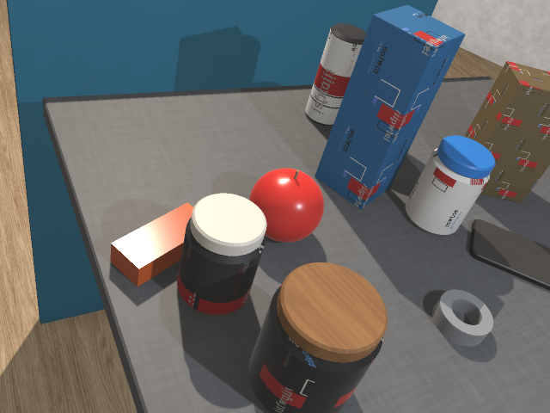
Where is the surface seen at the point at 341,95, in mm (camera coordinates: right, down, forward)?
(92, -153, 727)

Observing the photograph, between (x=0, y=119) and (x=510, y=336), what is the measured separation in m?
1.783

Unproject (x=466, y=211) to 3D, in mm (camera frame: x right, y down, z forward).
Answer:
(221, 5, 611)

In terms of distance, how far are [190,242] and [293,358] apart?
0.429 feet

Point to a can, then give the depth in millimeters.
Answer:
[334,72], 704 millimeters

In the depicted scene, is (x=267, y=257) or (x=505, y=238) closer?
(x=267, y=257)

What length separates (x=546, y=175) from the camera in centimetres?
80.5

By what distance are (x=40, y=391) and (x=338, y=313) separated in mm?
1022

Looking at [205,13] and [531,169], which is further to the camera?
[205,13]

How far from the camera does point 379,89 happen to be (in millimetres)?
557

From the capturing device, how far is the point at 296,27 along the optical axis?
3.356 feet

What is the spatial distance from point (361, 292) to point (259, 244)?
0.095 meters

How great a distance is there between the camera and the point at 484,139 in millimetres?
676

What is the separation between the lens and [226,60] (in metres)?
1.001

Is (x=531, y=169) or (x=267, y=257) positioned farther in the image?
(x=531, y=169)

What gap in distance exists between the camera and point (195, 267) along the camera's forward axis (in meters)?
0.438

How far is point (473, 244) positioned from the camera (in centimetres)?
62.6

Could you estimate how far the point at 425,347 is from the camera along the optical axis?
50.6 centimetres
